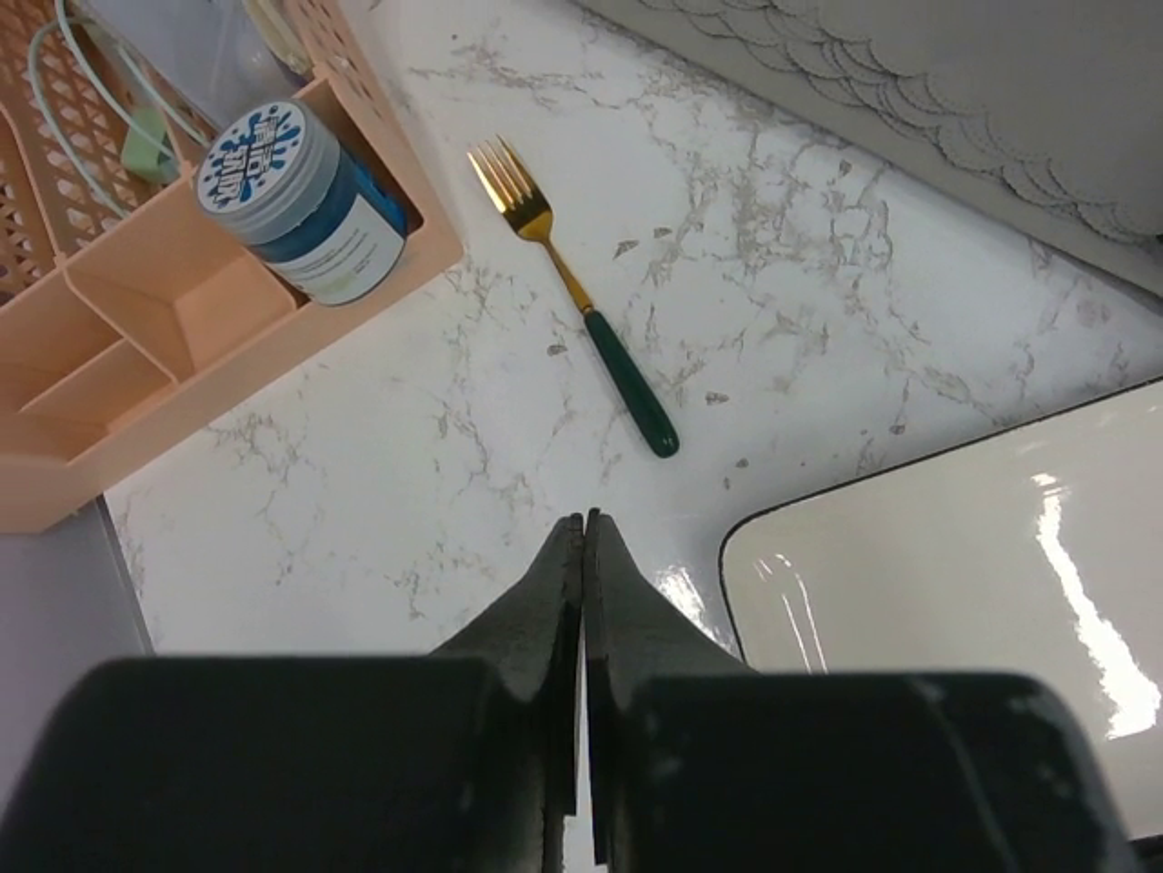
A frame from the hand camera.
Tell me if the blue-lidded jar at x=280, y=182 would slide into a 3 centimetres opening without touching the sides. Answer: no
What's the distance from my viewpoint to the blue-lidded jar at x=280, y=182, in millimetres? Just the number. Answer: 284
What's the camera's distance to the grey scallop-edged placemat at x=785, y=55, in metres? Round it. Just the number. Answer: 0.35
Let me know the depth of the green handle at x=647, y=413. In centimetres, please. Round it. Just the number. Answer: 34
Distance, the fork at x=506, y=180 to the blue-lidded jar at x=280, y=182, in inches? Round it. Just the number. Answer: 5
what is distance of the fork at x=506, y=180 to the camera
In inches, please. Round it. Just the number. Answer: 15
